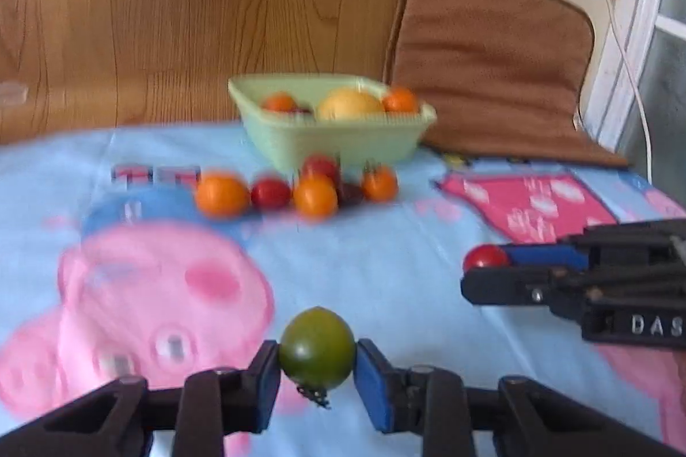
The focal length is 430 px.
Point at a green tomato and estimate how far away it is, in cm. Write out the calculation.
Position in the image: (316, 354)
Edges: (294, 383), (341, 318)
Apparent size = √((341 - 294)² + (383 - 318)²) = 80 px
Real size ≈ 2.8 cm
Distance = focal length · real size / apparent size = 430 · 2.8 / 80 = 15.1 cm
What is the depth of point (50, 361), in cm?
18.0
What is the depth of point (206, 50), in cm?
45.4
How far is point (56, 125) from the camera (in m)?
0.41
